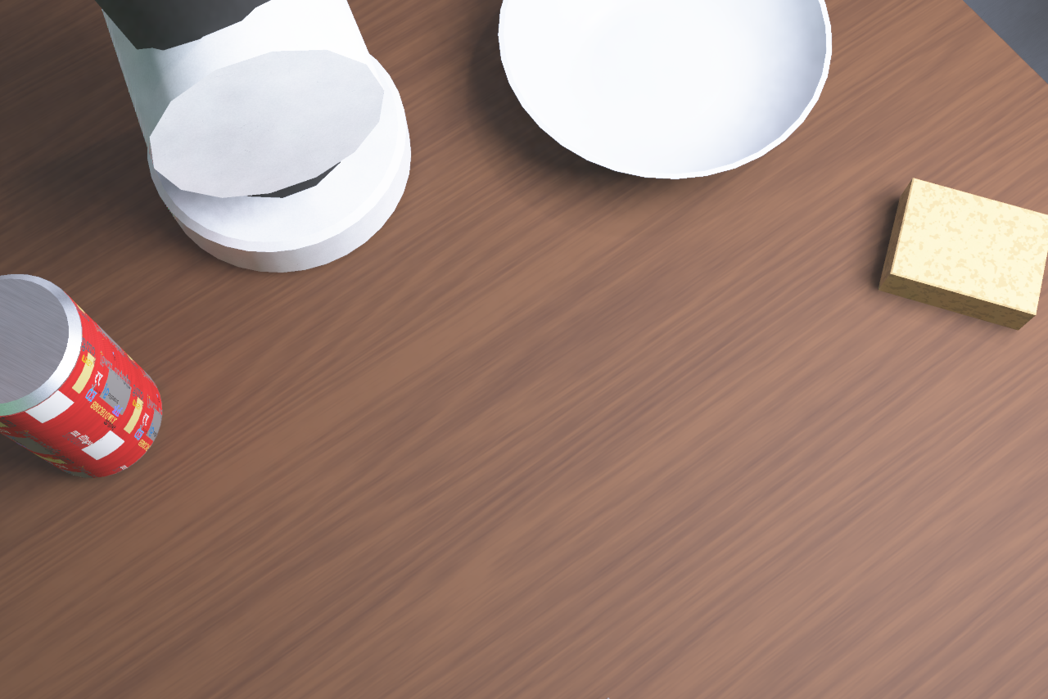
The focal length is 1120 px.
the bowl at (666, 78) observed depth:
26 inches
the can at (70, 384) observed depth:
19 inches
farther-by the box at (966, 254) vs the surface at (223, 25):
5 inches
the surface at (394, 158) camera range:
24 inches
